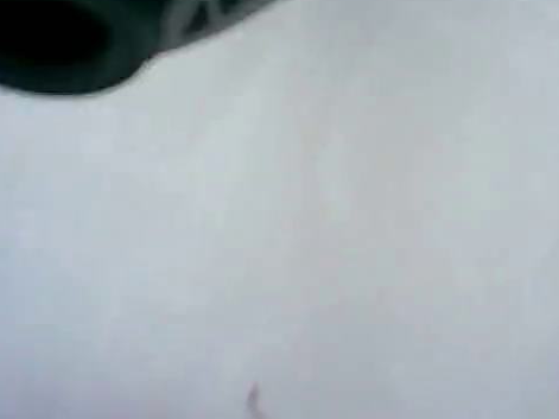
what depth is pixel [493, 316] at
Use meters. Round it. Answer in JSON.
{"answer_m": 0.23}
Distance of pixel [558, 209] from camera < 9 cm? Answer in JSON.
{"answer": false}
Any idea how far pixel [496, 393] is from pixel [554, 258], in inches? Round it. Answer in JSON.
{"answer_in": 3}
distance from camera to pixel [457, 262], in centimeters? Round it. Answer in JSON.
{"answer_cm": 22}
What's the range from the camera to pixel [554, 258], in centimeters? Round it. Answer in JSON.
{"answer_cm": 22}
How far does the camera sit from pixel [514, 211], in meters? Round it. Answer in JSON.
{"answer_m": 0.21}
